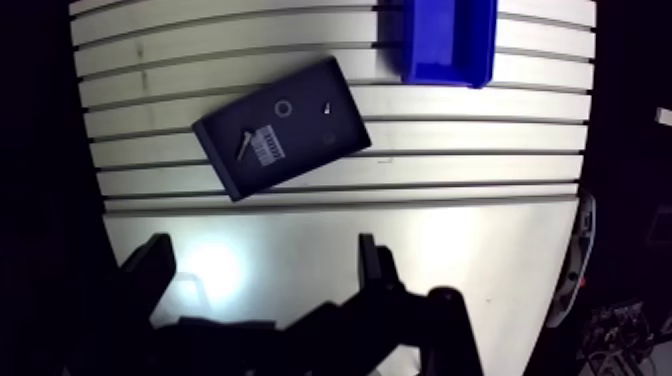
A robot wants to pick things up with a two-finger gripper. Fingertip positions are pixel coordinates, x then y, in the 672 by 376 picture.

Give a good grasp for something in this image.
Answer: [[263, 166], [278, 197]]

